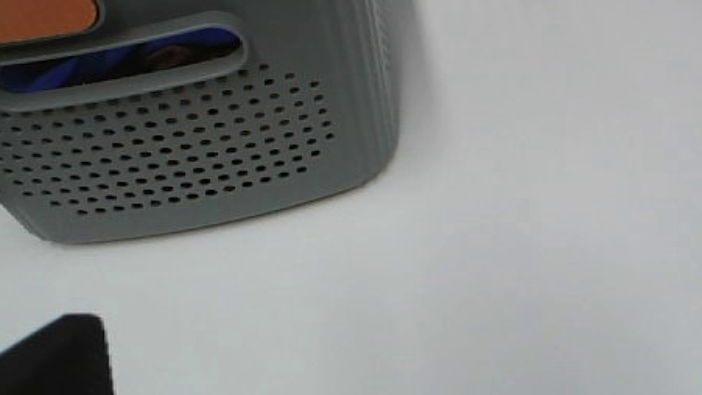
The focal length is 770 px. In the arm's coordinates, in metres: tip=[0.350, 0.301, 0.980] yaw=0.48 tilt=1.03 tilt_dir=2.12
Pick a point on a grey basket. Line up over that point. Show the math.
Grey basket: pixel (186, 136)
Going straight down, the gripper lands: below the image
Gap right in the image ≈ -0.130 m
Gap up in the image ≈ 0.201 m
Image right, in the arm's axes = (cos(yaw), sin(yaw)) = (cos(0.48), sin(0.48)) = (0.887, 0.462)
Image up, in the arm's axes = (-sin(yaw), cos(yaw)) = (-0.462, 0.887)
Move = gap right × image right + gap up × image up = -0.130 × (0.887, 0.462) + 0.201 × (-0.462, 0.887) = (-0.208, 0.118) m
Target = tip + move = (0.350, 0.301) + (-0.208, 0.118) = (0.142, 0.419) m
Length of the move = √((-0.208)² + 0.118²) = 0.239 m
Already lined up (within 0.02 m)? 0.239 ≥ 0.02, so no
